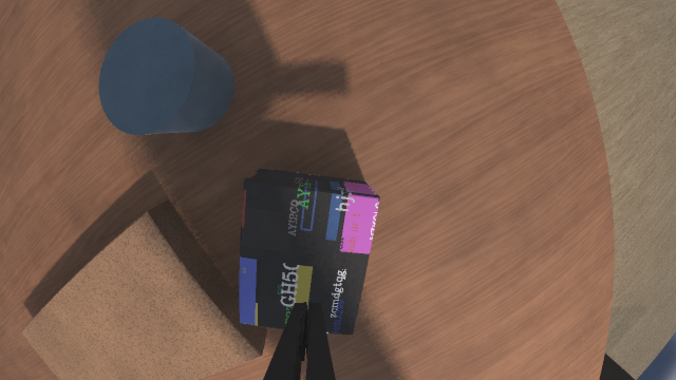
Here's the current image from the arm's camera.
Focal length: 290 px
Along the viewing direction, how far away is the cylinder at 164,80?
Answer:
Approx. 93 mm
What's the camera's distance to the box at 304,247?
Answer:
Approx. 128 mm
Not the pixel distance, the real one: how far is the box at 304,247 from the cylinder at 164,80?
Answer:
Approx. 91 mm
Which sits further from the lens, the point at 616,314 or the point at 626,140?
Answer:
The point at 616,314
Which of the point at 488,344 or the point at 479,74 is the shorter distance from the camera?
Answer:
The point at 479,74
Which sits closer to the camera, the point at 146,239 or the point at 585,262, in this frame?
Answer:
The point at 146,239
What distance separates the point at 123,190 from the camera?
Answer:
Approx. 155 mm
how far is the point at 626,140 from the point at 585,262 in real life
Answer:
Approx. 1739 mm
